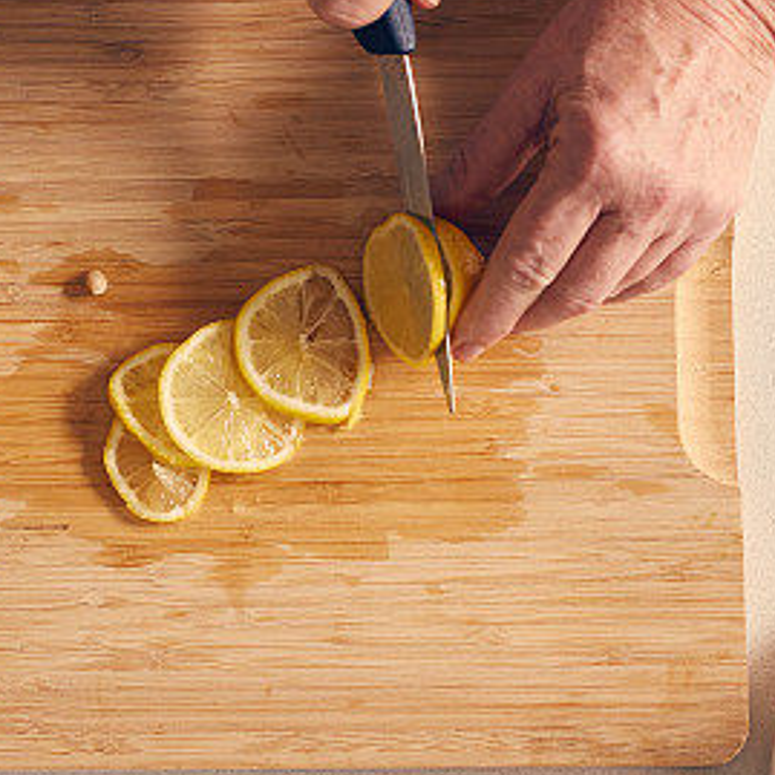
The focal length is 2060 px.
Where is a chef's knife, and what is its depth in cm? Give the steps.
Position in the image: (410, 142)
Edge pixels: (387, 10), (456, 410)
Size in the image = √((456 - 387)² + (410 - 10)²) = 406 px
Real size ≈ 13.8 cm
Distance = focal length × real size / size in the image = 2060 × 13.8 / 406 = 70.0 cm
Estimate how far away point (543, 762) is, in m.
0.737
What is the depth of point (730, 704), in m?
0.738
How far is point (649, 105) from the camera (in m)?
0.696
